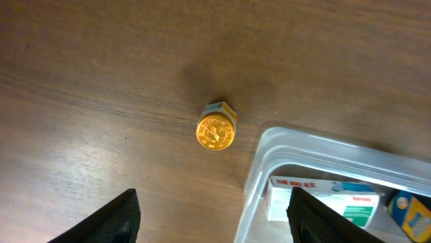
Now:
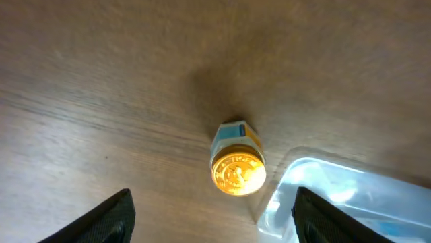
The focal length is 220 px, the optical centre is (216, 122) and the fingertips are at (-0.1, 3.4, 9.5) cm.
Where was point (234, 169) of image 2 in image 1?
[211, 128]
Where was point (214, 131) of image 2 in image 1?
[203, 111]
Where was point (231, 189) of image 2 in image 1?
[211, 145]
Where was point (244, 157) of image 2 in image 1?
[217, 119]
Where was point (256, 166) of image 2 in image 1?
[226, 125]
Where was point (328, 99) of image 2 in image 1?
[285, 81]
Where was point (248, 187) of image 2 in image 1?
[223, 143]
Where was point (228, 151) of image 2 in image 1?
[206, 116]
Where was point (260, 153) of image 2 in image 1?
[231, 120]
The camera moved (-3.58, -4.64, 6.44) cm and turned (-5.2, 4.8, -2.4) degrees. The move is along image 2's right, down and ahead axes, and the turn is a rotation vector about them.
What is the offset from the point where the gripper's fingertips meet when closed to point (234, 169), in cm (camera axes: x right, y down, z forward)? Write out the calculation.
Match in image 1: (211, 128)
Lens distortion: small
Corrected for the turn = (211, 128) rotated by (5.2, -4.8, 2.4) degrees = (193, 107)
Parallax in y = 107 − 169 = -62 px
Pixels from centre = 107 − 122 = -15 px
Depth = (focal length × move down − pixels from centre × move ahead) / parallax = (220 × (-4.64) − (-15) × 6.44) / (-62) = (-1020.8 − (-96.6)) / (-62) = -924.2 / (-62) = 14.9 cm
Right of the camera = (x − centre x) × depth / focal length = (234 − 216) × 14.9 / 220 = 1.2 cm
Down from the camera = (y − centre y) × depth / focal length = (169 − 122) × 14.9 / 220 = 3.2 cm
Offset = (right, down, depth) − fingertips = (1.2, 3.2, 14.9) − (-0.1, 3.4, 9.5) = (1.3, -0.2, 5.4) cm
Would closing now pinch that exact spot? no
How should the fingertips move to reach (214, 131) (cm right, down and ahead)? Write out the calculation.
Match in image 1: (203, 111)
Lens distortion: small
Corrected for the turn = (203, 111) rotated by (5.2, -4.8, 2.4) degrees = (185, 90)
Parallax in y = 90 − 131 = -41 px
Pixels from centre = 90 − 122 = -32 px
Depth = (focal length × move down − pixels from centre × move ahead) / parallax = (220 × (-4.64) − (-32) × 6.44) / (-41) = (-1020.8 − (-206.08)) / (-41) = -814.72 / (-41) = 19.9 cm
Right of the camera = (x − centre x) × depth / focal length = (214 − 216) × 19.9 / 220 = -0.2 cm
Down from the camera = (y − centre y) × depth / focal length = (131 − 122) × 19.9 / 220 = 0.8 cm
Offset = (right, down, depth) − fingertips = (-0.2, 0.8, 19.9) − (-0.1, 3.4, 9.5) = (-0.1, -2.6, 10.4) cm
Would closing now pinch that exact spot? no
